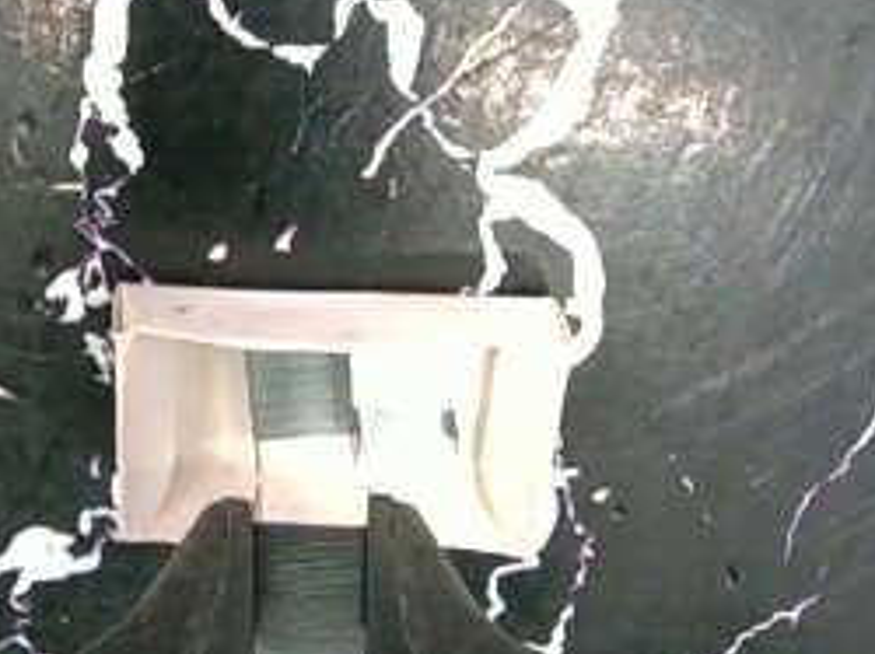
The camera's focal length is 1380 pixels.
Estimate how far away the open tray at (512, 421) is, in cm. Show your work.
Physical size ≈ 5.4 cm
Edge pixels: (116, 405), (556, 426)
Apparent size = sqrt((556 - 116)^2 + (426 - 405)^2) = 441 px
Distance = focal length * physical size / apparent size = 1380 * 5.4 / 441 = 16.9 cm
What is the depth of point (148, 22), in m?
0.153
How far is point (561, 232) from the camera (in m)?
0.168
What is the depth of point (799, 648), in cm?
20.2
